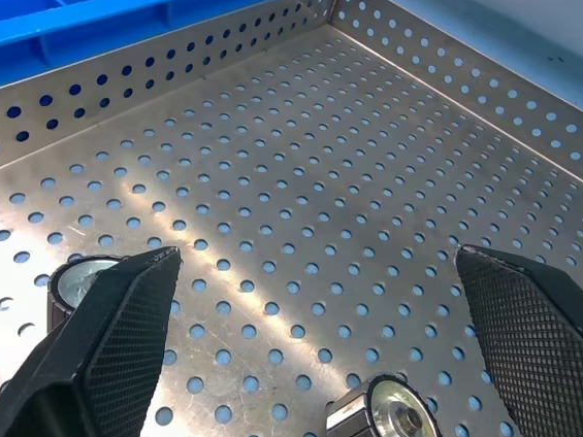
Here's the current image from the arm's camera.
The surface at x=236, y=305 has a depth from the camera of 18.7 cm.
A straight line from the surface at x=91, y=192 to the surface at x=533, y=122 would be 32.7 cm long.
The straight-line distance between the surface at x=236, y=305 and the surface at x=567, y=418 is 13.8 cm.
